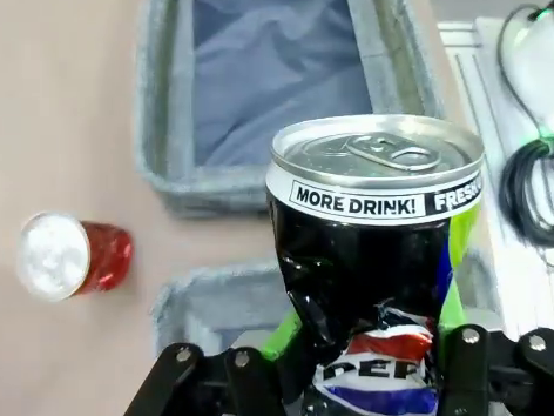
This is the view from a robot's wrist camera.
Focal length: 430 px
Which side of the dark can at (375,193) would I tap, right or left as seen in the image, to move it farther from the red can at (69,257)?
Left.

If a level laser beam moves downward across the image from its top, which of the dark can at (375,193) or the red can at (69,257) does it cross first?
The dark can.

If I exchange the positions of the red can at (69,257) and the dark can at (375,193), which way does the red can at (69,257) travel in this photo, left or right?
Right.

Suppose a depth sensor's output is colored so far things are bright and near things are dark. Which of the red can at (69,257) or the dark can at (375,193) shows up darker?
The dark can.

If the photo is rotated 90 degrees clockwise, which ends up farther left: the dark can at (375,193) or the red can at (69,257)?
The red can.

